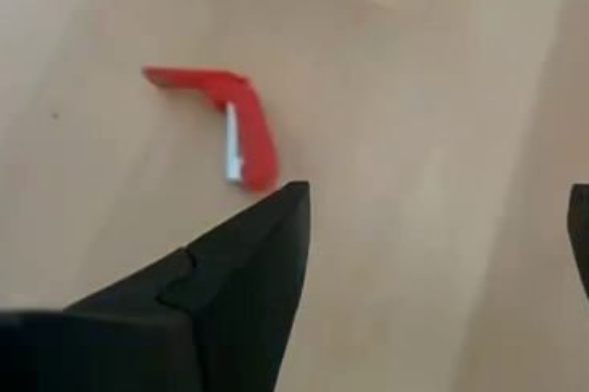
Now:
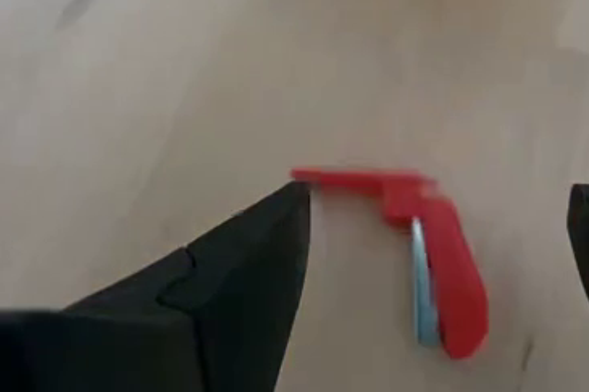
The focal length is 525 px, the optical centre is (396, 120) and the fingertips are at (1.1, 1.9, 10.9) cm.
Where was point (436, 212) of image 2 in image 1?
[243, 98]
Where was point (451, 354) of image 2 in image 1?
[249, 187]
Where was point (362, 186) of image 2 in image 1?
[190, 79]
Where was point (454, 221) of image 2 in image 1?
[256, 105]
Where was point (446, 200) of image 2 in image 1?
[251, 91]
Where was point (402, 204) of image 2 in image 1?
[219, 92]
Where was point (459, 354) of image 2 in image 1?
[255, 186]
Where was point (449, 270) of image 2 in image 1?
[251, 137]
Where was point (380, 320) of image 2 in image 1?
[204, 172]
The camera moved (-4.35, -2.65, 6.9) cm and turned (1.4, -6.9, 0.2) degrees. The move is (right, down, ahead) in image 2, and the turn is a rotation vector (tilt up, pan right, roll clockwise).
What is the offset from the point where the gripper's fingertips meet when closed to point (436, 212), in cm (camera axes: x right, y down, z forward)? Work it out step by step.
In image 1: (243, 98)
Lens distortion: small
Corrected for the turn = (243, 98) rotated by (-1.4, 6.9, -0.2) degrees = (310, 112)
Parallax in x = 310 - 436 = -126 px
Pixels from centre = 310 - 396 = -86 px
Depth = (focal length · move right - pixels from centre · move ahead) / parallax = (525 · (-4.35) - (-86) · 6.9) / (-126) = (-2283.75 - (-593.4)) / (-126) = -1690.35 / (-126) = 13.4 cm
Right of the camera = (x - centre x) · depth / focal length = (436 - 396) · 13.4 / 525 = 1.0 cm
Down from the camera = (y - centre y) · depth / focal length = (212 - 120) · 13.4 / 525 = 2.3 cm
Offset = (right, down, depth) - fingertips = (1.0, 2.3, 13.4) - (1.1, 1.9, 10.9) = (-0.1, 0.4, 2.5) cm
Would the fingertips close on that exact spot? no
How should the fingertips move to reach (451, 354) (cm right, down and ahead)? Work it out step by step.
In image 1: (249, 187)
Lens distortion: small
Corrected for the turn = (249, 187) rotated by (-1.4, 6.9, -0.2) degrees = (315, 199)
Parallax in y = 199 - 354 = -155 px
Pixels from centre = 199 - 120 = 79 px
Depth = (focal length · move down - pixels from centre · move ahead) / parallax = (525 · (-2.65) - 79 · 6.9) / (-155) = (-1391.25 - 545.1) / (-155) = -1936.35 / (-155) = 12.5 cm
Right of the camera = (x - centre x) · depth / focal length = (451 - 396) · 12.5 / 525 = 1.3 cm
Down from the camera = (y - centre y) · depth / focal length = (354 - 120) · 12.5 / 525 = 5.6 cm
Offset = (right, down, depth) - fingertips = (1.3, 5.6, 12.5) - (1.1, 1.9, 10.9) = (0.2, 3.7, 1.6) cm
Would the fingertips close on that exact spot? no
